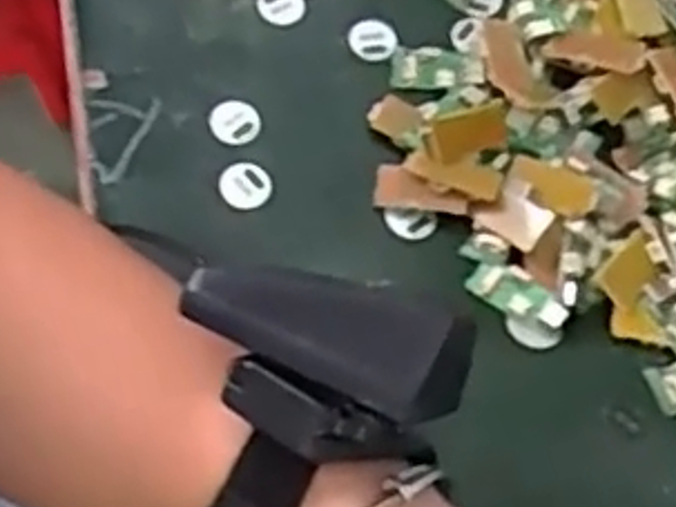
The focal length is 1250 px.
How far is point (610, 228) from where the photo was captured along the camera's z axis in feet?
1.419

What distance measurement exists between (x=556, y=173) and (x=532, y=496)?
11.0cm

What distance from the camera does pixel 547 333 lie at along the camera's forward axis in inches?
16.34

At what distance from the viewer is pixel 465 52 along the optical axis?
460 millimetres

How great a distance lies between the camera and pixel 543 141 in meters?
0.445

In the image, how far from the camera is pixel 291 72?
17.99 inches

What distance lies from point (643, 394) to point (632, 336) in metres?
0.019

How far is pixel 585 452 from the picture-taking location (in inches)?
15.84

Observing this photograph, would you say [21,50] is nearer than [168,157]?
No

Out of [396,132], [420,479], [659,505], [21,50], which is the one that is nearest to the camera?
[420,479]

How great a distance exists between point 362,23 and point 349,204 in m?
0.074

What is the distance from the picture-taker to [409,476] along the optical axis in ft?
1.064

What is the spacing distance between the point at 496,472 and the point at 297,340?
0.400 ft

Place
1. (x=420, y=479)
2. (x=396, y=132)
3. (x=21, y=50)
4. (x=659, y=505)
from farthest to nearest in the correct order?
(x=21, y=50), (x=396, y=132), (x=659, y=505), (x=420, y=479)

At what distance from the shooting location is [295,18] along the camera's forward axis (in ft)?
1.531

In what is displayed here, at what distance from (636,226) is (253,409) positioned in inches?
6.95

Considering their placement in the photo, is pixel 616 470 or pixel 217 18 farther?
pixel 217 18

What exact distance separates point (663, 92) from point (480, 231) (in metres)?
0.086

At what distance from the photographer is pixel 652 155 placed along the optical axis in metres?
0.447

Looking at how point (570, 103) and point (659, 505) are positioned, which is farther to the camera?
point (570, 103)

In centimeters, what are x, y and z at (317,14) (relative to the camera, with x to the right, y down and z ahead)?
(-0.7, -9.0, 46.7)

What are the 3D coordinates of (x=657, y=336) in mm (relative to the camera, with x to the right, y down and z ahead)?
(102, 26, 415)

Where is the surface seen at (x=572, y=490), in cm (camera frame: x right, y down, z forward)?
(7.2, 7.2, 40.0)
